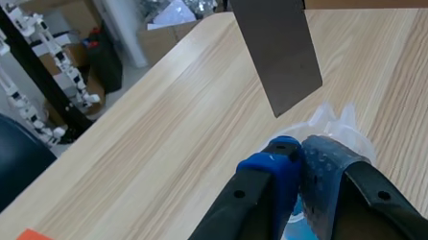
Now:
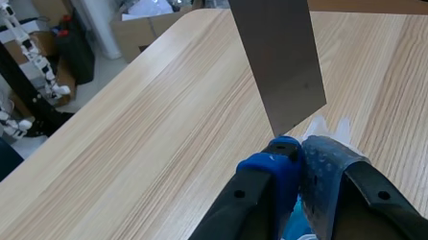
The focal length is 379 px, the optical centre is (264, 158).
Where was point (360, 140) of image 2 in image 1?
[369, 130]
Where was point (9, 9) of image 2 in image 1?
[43, 23]
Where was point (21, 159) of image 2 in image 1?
[55, 158]
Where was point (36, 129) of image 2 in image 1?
[69, 136]
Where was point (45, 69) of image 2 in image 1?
[76, 79]
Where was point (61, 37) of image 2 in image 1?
[91, 49]
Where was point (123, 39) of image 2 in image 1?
[149, 48]
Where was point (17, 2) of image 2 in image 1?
[51, 17]
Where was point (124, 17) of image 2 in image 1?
[149, 27]
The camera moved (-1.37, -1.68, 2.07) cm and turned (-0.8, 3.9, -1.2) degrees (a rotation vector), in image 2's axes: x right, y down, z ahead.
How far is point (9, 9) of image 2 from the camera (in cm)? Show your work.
Match in image 1: (43, 23)
Lens distortion: small
With the camera's turn undone = (43, 23) rotated by (0.8, -3.9, 1.2) degrees = (9, 6)
Disparity in y = 6 − 9 = -3 px, too small to triangulate
Depth by eye ≈ 165.8 cm
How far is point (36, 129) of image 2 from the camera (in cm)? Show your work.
Match in image 1: (69, 136)
Lens distortion: small
With the camera's turn undone = (69, 136) rotated by (0.8, -3.9, 1.2) degrees = (36, 125)
Disparity in y = 125 − 129 = -4 px, too small to triangulate
Depth by eye ≈ 188.1 cm
